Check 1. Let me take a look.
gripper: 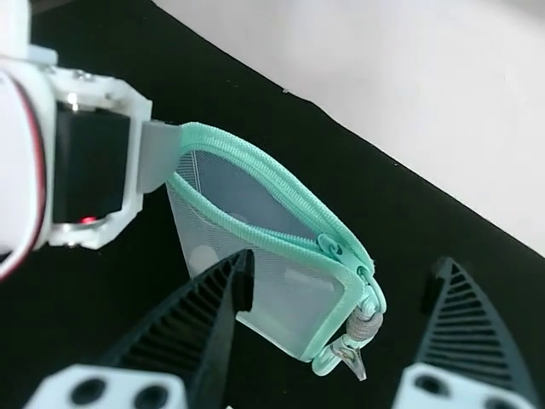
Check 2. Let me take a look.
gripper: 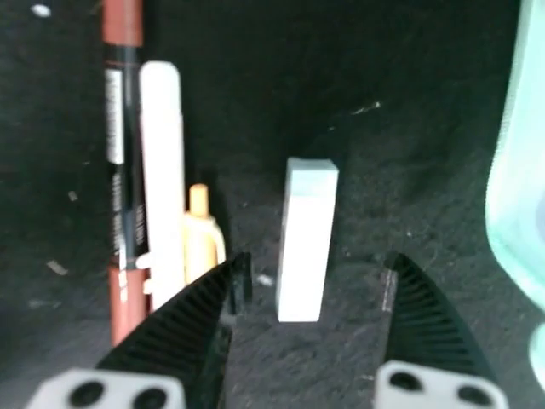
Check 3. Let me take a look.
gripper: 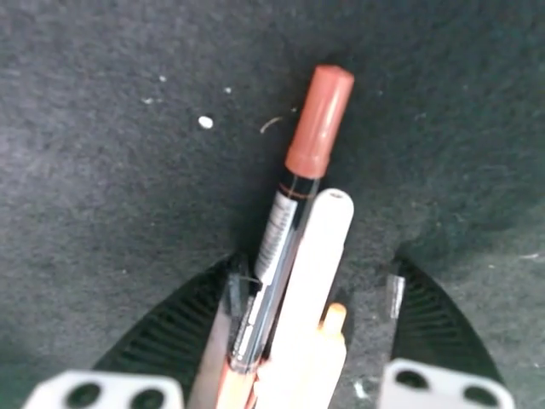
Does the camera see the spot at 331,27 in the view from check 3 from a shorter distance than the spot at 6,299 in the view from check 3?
Yes.
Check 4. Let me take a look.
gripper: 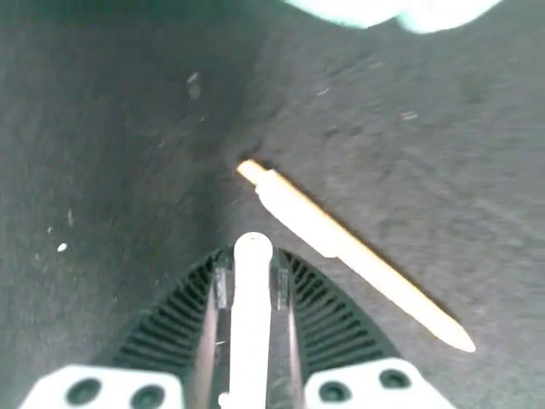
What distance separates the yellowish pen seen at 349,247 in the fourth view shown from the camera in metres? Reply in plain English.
The estimated depth of the yellowish pen seen at 349,247 in the fourth view shown from the camera is 0.185 meters.
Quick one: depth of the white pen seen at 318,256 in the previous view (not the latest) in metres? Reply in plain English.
Measured from the camera, the white pen seen at 318,256 in the previous view (not the latest) is 0.119 meters away.
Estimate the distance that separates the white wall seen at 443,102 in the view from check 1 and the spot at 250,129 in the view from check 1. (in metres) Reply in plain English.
The direct distance between the white wall seen at 443,102 in the view from check 1 and the spot at 250,129 in the view from check 1 works out to 0.234 meters.
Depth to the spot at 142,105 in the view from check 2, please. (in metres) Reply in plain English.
The camera is separated from the spot at 142,105 in the view from check 2 by 0.128 meters.
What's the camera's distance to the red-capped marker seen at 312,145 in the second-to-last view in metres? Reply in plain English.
Along the camera's viewing axis, the red-capped marker seen at 312,145 in the second-to-last view is 0.103 meters out.
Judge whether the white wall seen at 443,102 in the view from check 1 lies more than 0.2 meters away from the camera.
Yes.
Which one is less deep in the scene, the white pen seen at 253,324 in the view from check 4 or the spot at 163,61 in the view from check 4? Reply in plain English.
Comparing how far the white pen seen at 253,324 in the view from check 4 and the spot at 163,61 in the view from check 4 are from the camera, the nearer is the white pen seen at 253,324 in the view from check 4.
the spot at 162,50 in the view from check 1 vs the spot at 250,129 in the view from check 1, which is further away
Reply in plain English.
Measured from the camera, the farther of the spot at 162,50 in the view from check 1 and the spot at 250,129 in the view from check 1 is the spot at 162,50 in the view from check 1.
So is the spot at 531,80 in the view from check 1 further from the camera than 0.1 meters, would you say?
Yes.
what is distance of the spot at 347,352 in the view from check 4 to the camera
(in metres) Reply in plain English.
The camera's distance to the spot at 347,352 in the view from check 4 comes out to 0.089 meters.
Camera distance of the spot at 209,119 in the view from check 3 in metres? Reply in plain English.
The estimated depth of the spot at 209,119 in the view from check 3 from the camera is 0.108 meters.
